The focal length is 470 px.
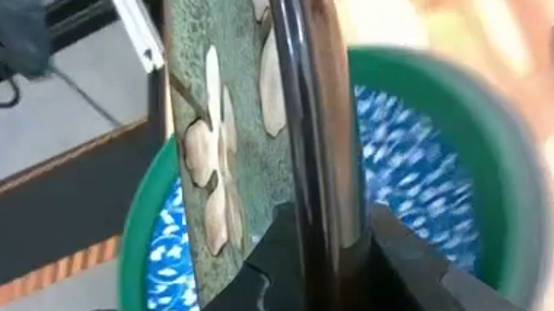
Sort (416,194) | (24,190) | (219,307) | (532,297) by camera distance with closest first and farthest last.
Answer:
1. (219,307)
2. (532,297)
3. (416,194)
4. (24,190)

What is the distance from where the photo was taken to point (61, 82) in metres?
2.370

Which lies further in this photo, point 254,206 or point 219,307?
point 254,206

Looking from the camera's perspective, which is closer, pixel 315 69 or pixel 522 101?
pixel 315 69

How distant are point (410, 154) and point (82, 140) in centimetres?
201.0

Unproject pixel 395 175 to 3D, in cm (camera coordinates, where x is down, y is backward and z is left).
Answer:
(1.2, -27.2, -6.9)

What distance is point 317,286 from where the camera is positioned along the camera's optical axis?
6.9 centimetres

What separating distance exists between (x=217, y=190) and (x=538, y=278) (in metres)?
0.162

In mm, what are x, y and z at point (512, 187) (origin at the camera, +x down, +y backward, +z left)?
(16, -231, -119)

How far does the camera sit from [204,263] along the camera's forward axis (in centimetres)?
18.6

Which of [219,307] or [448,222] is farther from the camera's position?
[448,222]

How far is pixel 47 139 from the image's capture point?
2183 mm

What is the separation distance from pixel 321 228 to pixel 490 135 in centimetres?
20.8

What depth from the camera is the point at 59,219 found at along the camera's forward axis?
1879mm

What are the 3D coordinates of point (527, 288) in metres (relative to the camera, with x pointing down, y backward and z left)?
(0.063, -0.218, -0.119)

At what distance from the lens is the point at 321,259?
7.7 centimetres

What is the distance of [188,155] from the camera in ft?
0.651

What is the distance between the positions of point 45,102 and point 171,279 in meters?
2.289

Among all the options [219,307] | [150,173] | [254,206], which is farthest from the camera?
[150,173]

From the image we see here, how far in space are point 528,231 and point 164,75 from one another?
0.365 meters

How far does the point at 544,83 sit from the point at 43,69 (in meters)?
0.295

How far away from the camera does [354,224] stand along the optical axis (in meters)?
0.077

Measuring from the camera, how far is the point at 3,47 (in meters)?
0.246
